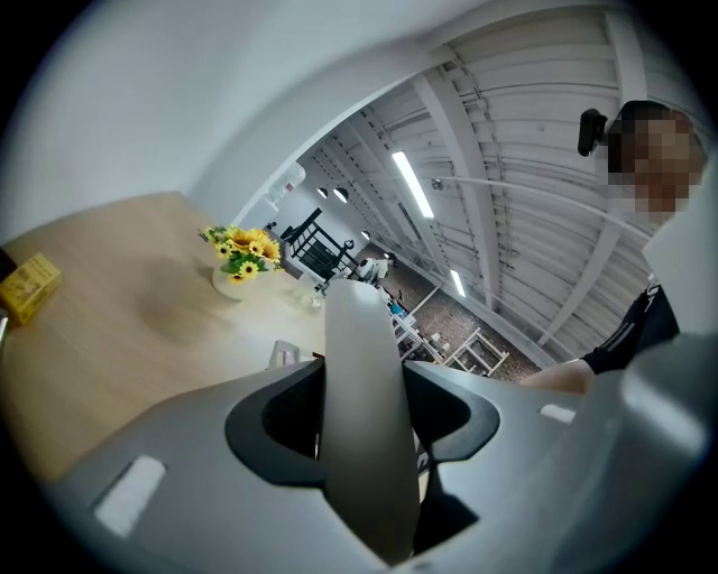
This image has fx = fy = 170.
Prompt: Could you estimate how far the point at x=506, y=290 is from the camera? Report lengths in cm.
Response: 315.5cm

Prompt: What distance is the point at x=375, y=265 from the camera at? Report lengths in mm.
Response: 3272mm

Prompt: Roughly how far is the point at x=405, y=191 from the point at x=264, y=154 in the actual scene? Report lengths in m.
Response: 3.344m

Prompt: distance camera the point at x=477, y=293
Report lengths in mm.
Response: 4356mm

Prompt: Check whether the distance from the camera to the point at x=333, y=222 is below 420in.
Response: Yes

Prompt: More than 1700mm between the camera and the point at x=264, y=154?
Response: No

